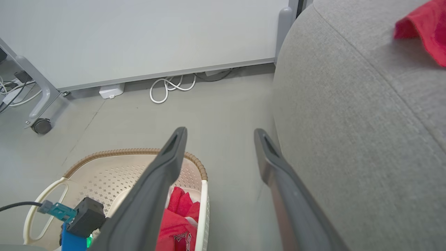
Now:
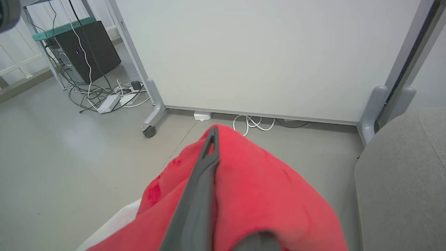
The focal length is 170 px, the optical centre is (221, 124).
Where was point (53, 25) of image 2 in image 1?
out of view
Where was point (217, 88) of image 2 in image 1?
[111, 48]
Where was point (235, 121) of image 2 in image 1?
[152, 88]
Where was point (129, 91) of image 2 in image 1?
[15, 86]
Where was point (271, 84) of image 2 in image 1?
[172, 28]
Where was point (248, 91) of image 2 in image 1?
[150, 44]
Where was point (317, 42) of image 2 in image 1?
out of view
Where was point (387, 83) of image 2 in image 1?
[290, 3]
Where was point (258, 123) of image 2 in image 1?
[178, 84]
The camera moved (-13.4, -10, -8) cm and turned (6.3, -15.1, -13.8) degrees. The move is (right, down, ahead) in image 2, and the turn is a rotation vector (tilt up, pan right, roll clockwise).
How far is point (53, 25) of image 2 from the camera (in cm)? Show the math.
In image 1: out of view, so can't triangulate
Depth ≈ 132.4 cm
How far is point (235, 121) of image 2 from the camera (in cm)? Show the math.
In image 1: (152, 88)
Lens distortion: small
Without the rotation = (152, 88) rotated by (-6.3, 15.1, 13.8) degrees = (208, 100)
Shift in x = 208 - 235 = -27 px
Pixels from centre = 208 - 221 = -13 px
Depth = (focal length · move right - pixels from centre · move ahead) / shift = (170 · (-13.4) - (-13) · (-8)) / (-27) = (-2278 - 104) / (-27) = -2382 / (-27) = 88.2 cm
